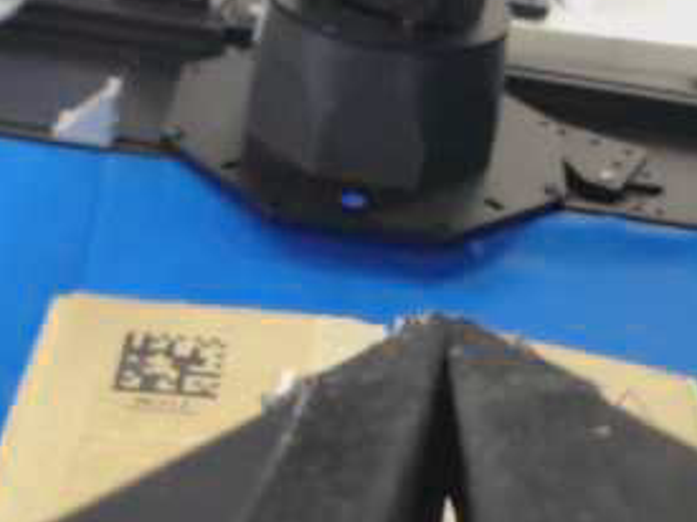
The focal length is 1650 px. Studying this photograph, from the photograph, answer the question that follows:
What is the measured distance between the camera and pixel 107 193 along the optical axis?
0.779 metres

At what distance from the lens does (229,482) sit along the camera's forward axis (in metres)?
0.110

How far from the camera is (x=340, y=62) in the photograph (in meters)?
0.755

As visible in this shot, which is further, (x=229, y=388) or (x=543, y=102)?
(x=543, y=102)

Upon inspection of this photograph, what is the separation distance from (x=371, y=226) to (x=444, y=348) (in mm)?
620

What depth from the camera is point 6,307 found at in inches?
27.08

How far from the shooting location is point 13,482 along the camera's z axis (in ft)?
1.415

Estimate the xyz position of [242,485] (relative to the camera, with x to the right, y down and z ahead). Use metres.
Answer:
(-0.007, 0.015, 0.113)

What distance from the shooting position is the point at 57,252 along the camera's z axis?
2.396 ft

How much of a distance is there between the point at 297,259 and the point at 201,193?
68mm

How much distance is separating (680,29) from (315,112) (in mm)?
511

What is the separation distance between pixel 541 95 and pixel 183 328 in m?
0.494

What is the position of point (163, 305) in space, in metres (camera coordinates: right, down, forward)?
(-0.057, 0.014, 0.510)

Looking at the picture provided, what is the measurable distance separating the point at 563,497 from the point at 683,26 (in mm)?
1142

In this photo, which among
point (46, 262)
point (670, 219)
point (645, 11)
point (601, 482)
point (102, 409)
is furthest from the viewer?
point (645, 11)

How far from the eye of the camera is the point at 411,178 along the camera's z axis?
786 millimetres

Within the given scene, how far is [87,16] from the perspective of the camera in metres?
0.933

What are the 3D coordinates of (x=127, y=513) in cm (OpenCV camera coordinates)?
(-1.4, 1.6, 10.8)

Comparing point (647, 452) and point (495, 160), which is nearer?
point (647, 452)

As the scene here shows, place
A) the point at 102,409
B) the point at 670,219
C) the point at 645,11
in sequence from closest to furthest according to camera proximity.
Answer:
the point at 102,409
the point at 670,219
the point at 645,11

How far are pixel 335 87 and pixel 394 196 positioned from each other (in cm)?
6.1

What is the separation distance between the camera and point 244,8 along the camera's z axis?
3.153 ft

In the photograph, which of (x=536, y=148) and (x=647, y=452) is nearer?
(x=647, y=452)
